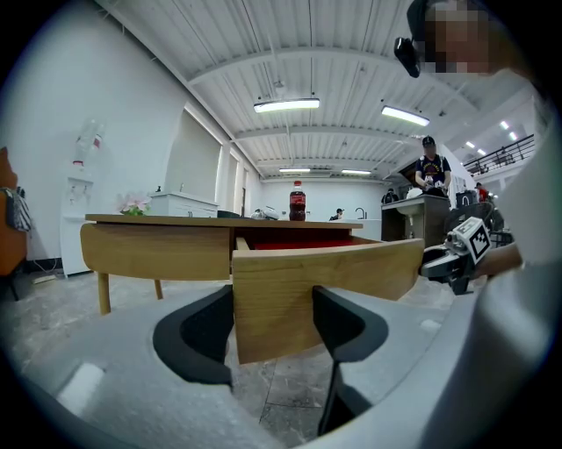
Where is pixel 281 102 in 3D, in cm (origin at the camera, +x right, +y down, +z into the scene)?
(7.2, -208.9, 183.3)

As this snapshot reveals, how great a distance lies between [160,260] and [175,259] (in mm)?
35

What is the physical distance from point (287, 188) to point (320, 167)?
65.24 inches

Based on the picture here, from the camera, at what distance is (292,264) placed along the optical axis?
91 mm

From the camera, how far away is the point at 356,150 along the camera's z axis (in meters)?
3.636

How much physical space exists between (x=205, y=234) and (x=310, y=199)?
5768 millimetres

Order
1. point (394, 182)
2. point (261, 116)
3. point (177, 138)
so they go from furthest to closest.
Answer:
point (394, 182) → point (261, 116) → point (177, 138)

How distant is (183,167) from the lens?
1.975 m

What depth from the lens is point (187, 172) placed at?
207.6 centimetres

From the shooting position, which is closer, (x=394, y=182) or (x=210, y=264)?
(x=210, y=264)

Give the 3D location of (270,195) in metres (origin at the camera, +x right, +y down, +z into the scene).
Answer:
(-0.290, -1.240, 5.909)

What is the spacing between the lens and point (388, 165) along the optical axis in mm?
3869

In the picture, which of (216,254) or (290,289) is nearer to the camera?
(290,289)

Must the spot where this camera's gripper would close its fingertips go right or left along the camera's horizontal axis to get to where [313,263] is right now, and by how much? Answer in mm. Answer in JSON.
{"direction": "right", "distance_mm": 19}

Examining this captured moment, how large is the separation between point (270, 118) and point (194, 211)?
2694mm

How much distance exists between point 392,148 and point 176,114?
18.154 ft

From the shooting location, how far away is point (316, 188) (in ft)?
18.520

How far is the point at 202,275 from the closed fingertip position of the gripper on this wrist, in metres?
0.216

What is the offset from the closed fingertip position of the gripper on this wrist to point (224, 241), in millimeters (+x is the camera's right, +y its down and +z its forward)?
(-112, -16, 141)

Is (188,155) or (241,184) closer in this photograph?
(188,155)

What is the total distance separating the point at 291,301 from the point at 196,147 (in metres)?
3.108

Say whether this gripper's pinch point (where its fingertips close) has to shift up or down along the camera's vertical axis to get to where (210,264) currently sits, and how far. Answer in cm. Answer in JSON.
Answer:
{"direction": "down", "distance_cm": 3.1}

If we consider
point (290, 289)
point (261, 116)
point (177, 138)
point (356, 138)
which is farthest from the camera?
point (356, 138)

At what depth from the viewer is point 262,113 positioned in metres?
2.480

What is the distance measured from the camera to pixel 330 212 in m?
5.527

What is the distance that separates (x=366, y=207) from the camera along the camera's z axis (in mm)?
5208

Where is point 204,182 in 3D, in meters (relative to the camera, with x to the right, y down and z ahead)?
(-1.573, -0.857, 2.594)
